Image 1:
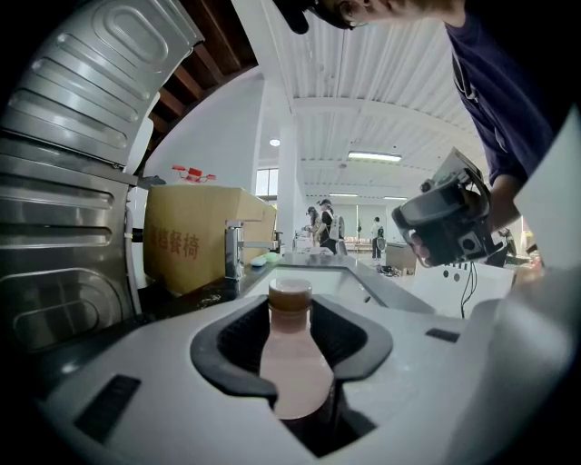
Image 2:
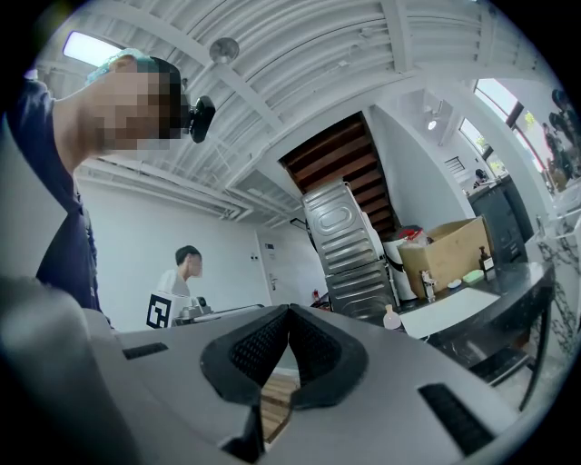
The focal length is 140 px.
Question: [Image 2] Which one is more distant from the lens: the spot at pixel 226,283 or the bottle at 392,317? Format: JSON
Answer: {"result": "spot at pixel 226,283"}

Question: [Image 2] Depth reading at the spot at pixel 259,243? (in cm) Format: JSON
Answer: {"result_cm": 279.7}

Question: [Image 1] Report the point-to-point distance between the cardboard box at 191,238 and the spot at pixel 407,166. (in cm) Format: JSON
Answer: {"result_cm": 487.9}

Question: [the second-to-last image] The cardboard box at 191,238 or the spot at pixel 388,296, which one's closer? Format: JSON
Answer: {"result": "spot at pixel 388,296"}

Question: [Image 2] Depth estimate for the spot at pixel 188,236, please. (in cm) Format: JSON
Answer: {"result_cm": 159.6}

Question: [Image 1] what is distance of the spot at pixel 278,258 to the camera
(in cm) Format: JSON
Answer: {"result_cm": 67.9}

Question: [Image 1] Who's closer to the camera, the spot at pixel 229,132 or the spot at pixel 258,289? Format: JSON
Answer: {"result": "spot at pixel 258,289"}

